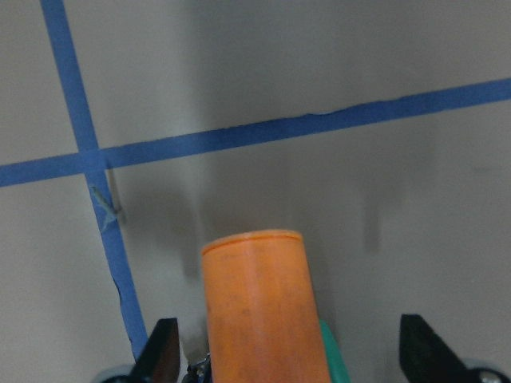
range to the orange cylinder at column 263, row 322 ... 5.3 inches
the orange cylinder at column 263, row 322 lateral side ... Left
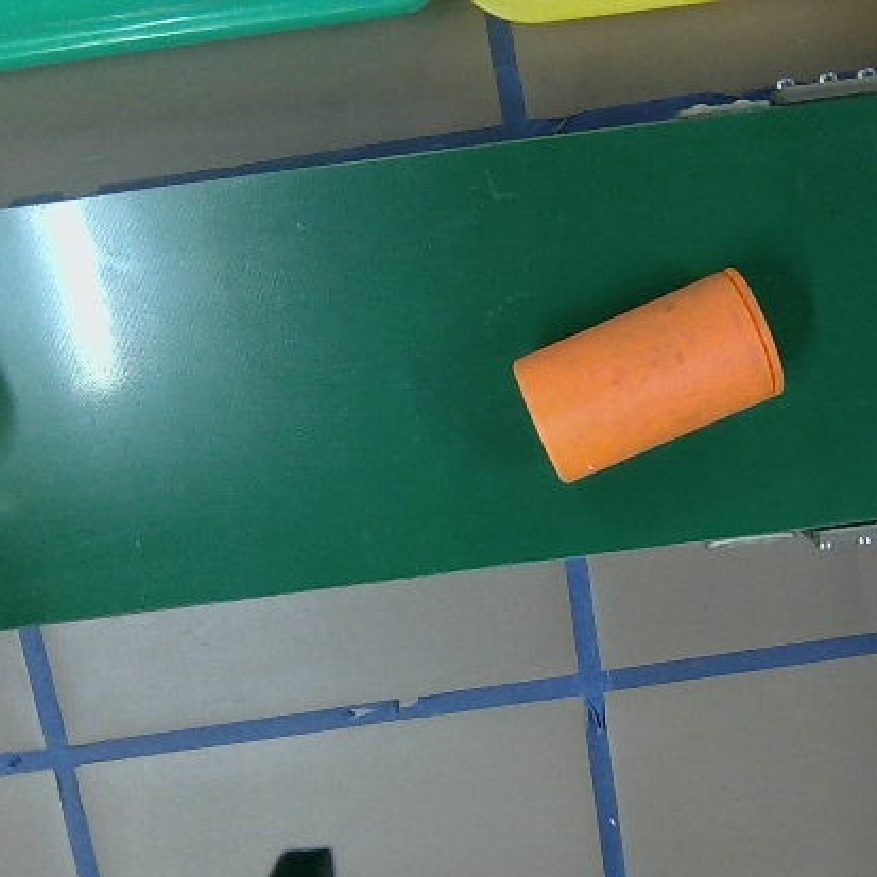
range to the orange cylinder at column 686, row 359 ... 12.9 inches
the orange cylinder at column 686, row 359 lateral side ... Right
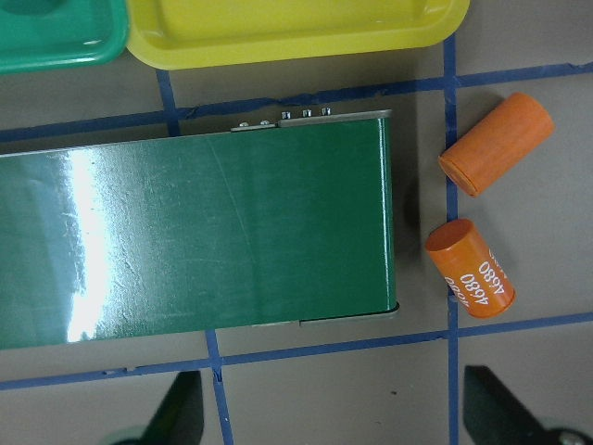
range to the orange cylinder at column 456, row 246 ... 14.1 inches
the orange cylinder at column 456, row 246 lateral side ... Right
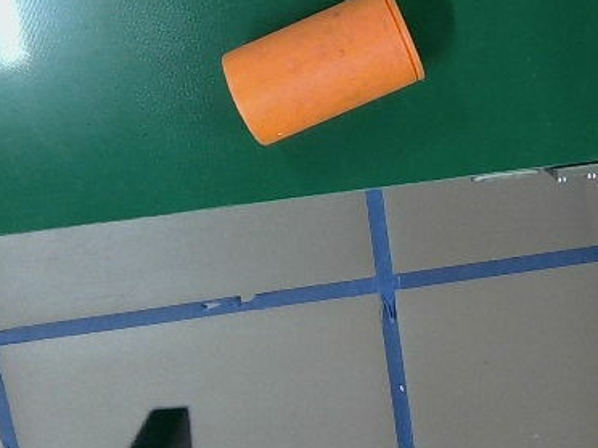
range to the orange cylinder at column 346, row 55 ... 13.0 inches
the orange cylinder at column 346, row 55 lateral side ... Left
